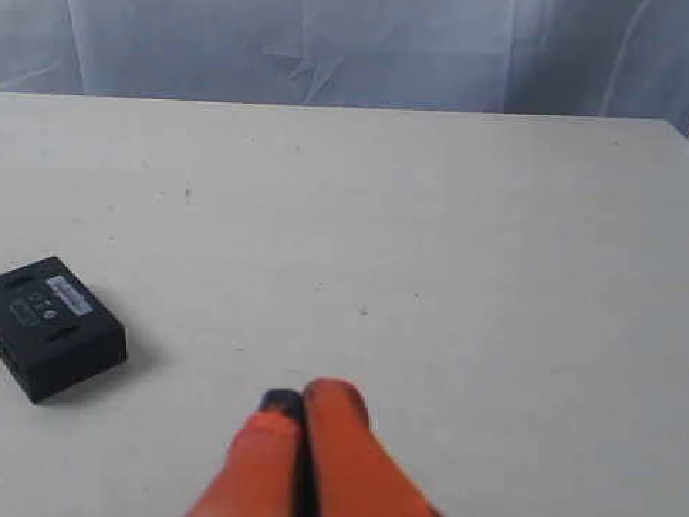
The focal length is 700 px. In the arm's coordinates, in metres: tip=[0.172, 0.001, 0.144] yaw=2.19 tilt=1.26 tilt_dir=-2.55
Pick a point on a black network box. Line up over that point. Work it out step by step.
Black network box: pixel (46, 327)
Going straight down, the gripper lands: below the image
Gap right in the image: about -0.116 m
Gap up in the image: about 0.191 m
Image right, in the arm's axes = (cos(yaw), sin(yaw)) = (cos(2.19), sin(2.19)) = (-0.580, 0.814)
Image up, in the arm's axes = (-sin(yaw), cos(yaw)) = (-0.814, -0.580)
Move = gap right * image right + gap up * image up = -0.116 * (-0.580, 0.814) + 0.191 * (-0.814, -0.580) = (-0.088, -0.205) m
New position = tip + move = (0.172, 0.001) + (-0.088, -0.205) = (0.084, -0.204) m
Length of the move = sqrt((-0.088)^2 + (-0.205)^2) = 0.223 m
Already lined up (within 0.02 m)? 0.223 >= 0.02, so no
